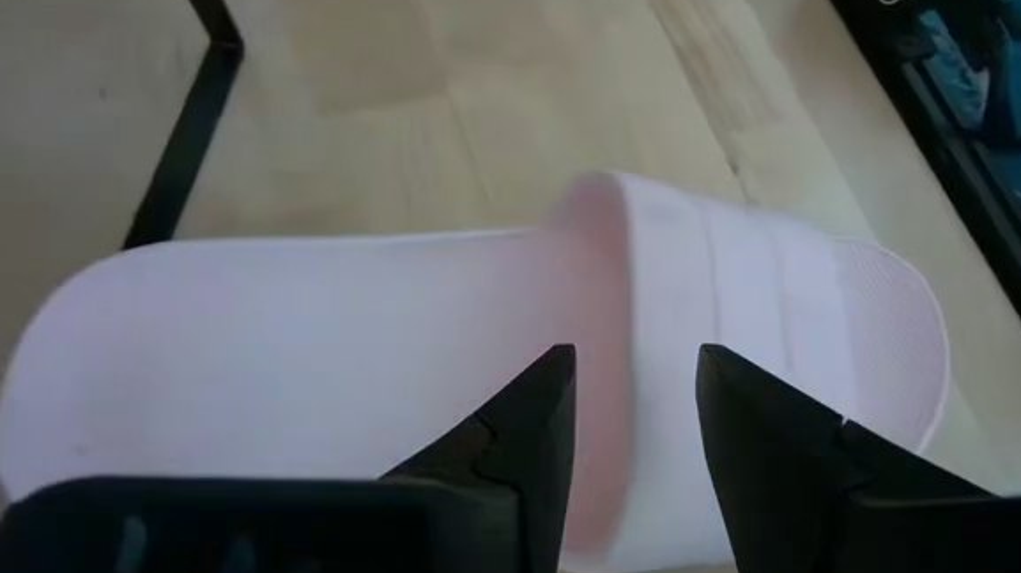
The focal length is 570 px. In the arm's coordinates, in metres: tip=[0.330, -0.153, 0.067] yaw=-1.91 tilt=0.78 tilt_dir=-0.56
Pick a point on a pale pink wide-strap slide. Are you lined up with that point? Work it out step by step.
Pale pink wide-strap slide: at (250, 356)
Where the gripper would land if lowered vertically: (612, 380)
Gap right in the image ≈ -0.080 m
Gap up in the image ≈ 0.011 m
Image right, in the arm's axes = (cos(yaw), sin(yaw)) = (cos(-1.91), sin(-1.91)) = (-0.333, -0.943)
Image up, in the arm's axes = (-sin(yaw), cos(yaw)) = (0.943, -0.333)
Move = gap right × image right + gap up × image up = -0.080 × (-0.333, -0.943) + 0.011 × (0.943, -0.333) = (0.037, 0.072) m
New position = tip + move = (0.330, -0.153) + (0.037, 0.072) = (0.367, -0.081) m
Distance to move = √(0.037² + 0.072²) = 0.081 m
Lined up (within 0.02 m)? 0.081 ≥ 0.02, so no
